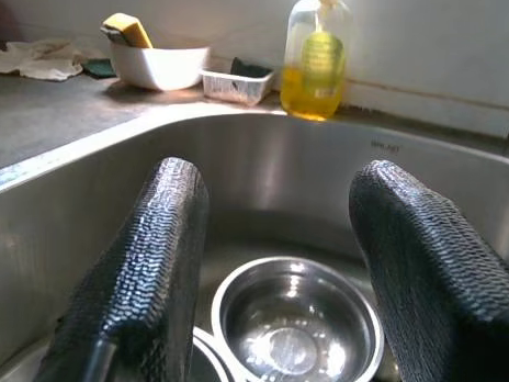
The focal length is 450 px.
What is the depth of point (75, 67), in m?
0.633
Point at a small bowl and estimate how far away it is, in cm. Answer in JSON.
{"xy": [296, 326], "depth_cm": 47.5}
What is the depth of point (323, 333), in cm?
46.7
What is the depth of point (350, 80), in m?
0.547
